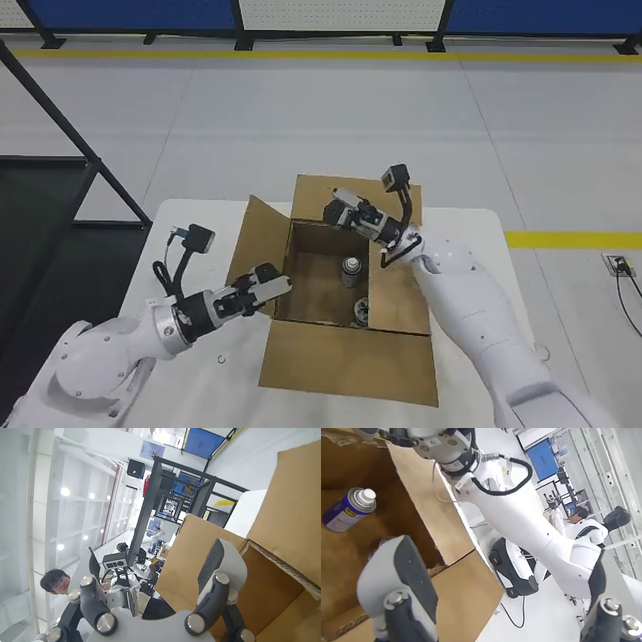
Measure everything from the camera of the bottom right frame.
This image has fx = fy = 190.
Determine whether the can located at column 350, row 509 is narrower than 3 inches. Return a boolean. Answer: True
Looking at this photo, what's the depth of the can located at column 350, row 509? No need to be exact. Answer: About 28 centimeters
